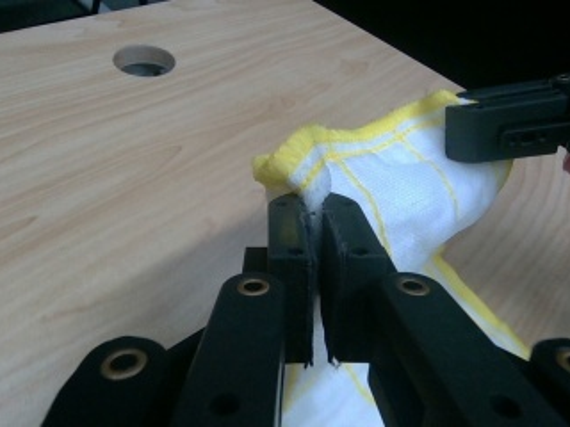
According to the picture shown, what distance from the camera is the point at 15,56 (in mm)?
290

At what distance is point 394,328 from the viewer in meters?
0.065

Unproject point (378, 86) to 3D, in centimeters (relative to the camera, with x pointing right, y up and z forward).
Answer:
(8.8, 12.1, 36.8)

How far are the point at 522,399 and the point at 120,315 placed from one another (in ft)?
0.568

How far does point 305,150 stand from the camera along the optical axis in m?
0.113

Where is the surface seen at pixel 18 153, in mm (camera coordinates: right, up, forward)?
(-163, 37, 231)

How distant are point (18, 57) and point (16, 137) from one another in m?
0.096

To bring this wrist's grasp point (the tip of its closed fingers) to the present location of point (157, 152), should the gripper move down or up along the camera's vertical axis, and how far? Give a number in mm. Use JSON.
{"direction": "up", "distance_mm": 49}

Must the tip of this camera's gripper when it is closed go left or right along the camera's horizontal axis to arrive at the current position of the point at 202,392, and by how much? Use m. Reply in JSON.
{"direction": "left", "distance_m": 0.017}

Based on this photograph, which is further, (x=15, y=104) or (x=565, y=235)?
(x=565, y=235)

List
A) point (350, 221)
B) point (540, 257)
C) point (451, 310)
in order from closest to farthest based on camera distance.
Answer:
point (451, 310) < point (350, 221) < point (540, 257)

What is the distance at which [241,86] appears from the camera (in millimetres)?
324

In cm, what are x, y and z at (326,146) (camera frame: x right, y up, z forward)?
(1.4, 2.2, 12.8)

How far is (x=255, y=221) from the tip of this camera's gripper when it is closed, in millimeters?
123

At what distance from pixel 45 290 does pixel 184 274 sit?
0.215ft

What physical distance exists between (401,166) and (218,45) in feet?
0.911

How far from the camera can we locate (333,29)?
0.429 metres

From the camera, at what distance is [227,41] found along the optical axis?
0.366 metres

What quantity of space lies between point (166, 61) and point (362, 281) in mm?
325

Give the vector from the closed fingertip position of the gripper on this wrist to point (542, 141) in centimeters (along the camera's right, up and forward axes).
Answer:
(9.0, 3.5, 3.2)

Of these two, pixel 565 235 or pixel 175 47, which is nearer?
pixel 565 235

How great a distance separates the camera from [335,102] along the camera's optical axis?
1.104 ft

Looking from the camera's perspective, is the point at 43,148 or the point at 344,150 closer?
the point at 344,150

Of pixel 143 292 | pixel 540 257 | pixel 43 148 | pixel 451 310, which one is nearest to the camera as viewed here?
pixel 451 310

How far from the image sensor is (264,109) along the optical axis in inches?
12.19

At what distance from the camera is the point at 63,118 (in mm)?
258

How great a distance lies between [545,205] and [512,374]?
30.5 centimetres
